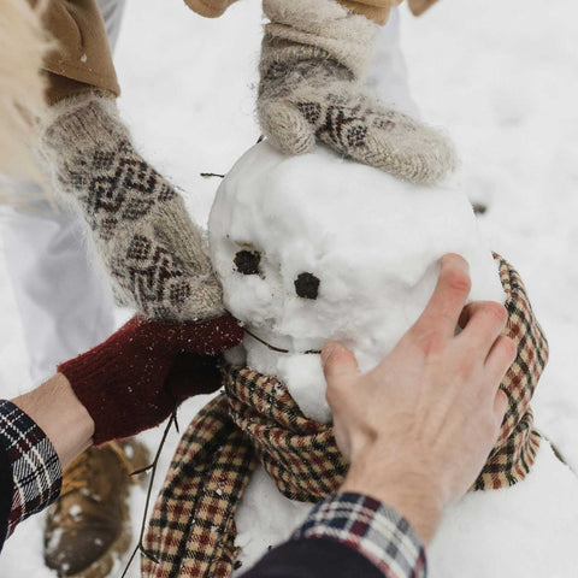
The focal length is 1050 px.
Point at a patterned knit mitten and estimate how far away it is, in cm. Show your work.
Pixel: (130, 212)
Opposite edges: (60, 104), (198, 318)
Size in the image = √((198 - 60)² + (318 - 104)²) = 255 px
Actual size ≈ 20.7 cm
Depth = focal length · actual size / size in the image = 1050 · 20.7 / 255 = 85.2 cm
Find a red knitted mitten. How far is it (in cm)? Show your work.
Pixel: (147, 372)
Opposite edges: (82, 403), (239, 329)
Size in the image = √((239 - 82)² + (403 - 329)²) = 174 px
Actual size ≈ 14.8 cm
Depth = focal length · actual size / size in the image = 1050 · 14.8 / 174 = 89.3 cm
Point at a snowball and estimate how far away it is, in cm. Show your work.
Pixel: (332, 258)
Opposite edges: (217, 267), (489, 248)
Size in the image = √((489 - 217)² + (267 - 248)²) = 273 px
Actual size ≈ 20.4 cm
Depth = focal length · actual size / size in the image = 1050 · 20.4 / 273 = 78.5 cm
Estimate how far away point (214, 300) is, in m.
0.830
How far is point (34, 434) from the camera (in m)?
0.878
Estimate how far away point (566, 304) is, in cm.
131.5
